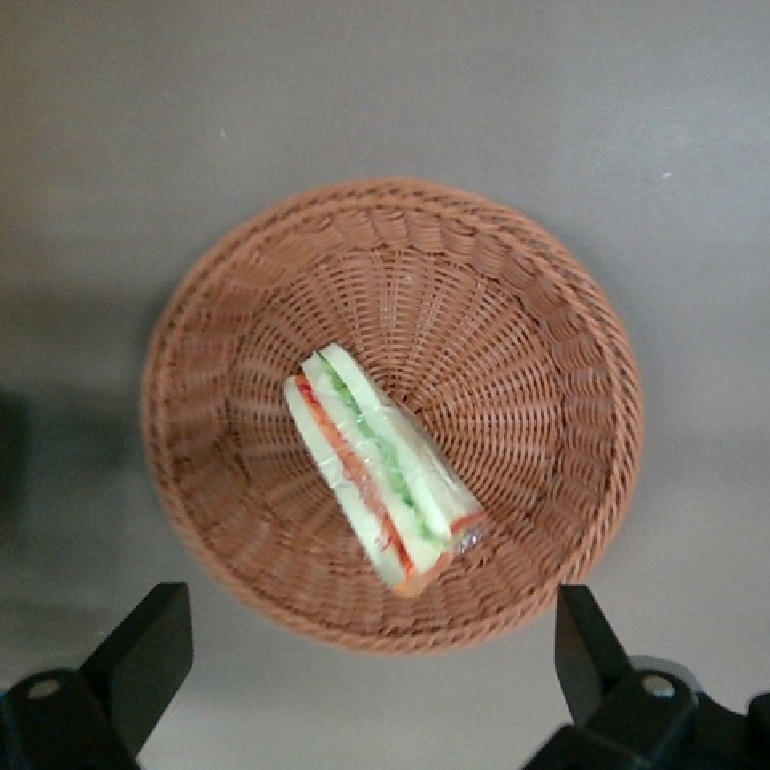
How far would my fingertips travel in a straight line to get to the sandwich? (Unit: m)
Close to 0.165 m.
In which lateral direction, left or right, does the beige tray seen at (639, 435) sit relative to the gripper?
I can't answer that: there isn't a beige tray in the photo.
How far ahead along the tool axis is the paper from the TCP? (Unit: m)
I can't find the paper in this picture.
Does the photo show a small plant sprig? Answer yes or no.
No
